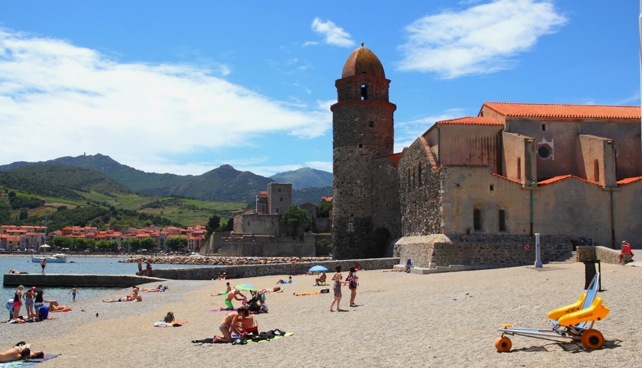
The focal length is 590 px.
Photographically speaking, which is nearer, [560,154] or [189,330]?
[189,330]

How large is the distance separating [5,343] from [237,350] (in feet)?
23.6

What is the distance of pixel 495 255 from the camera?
25500mm

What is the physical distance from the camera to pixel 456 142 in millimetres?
30438

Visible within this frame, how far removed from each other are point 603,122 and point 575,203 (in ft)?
21.0

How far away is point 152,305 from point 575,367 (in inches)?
698

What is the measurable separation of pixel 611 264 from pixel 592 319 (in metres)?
14.4

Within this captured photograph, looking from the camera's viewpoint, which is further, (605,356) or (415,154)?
(415,154)

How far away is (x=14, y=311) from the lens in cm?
1923

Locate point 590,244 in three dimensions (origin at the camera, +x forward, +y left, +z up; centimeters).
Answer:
(2636, -1204, -270)

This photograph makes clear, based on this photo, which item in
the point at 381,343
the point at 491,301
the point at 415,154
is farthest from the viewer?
the point at 415,154

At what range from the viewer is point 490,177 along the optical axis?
2662cm

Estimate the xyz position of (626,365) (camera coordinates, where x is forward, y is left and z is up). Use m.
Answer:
(7.72, -3.99, -2.38)

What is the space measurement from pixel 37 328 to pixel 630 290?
16106mm

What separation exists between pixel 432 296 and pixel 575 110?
19352 millimetres

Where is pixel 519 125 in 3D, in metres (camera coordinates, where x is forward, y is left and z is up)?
(30.25, -10.16, 2.98)

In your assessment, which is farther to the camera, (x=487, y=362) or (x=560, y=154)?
(x=560, y=154)

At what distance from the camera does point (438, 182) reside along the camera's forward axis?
27406mm

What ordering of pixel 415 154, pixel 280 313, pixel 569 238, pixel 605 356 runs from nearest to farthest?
pixel 605 356, pixel 280 313, pixel 569 238, pixel 415 154

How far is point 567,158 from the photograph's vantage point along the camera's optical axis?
30375mm

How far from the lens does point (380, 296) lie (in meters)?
19.0

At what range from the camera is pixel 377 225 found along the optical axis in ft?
124

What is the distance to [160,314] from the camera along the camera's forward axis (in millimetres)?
19156
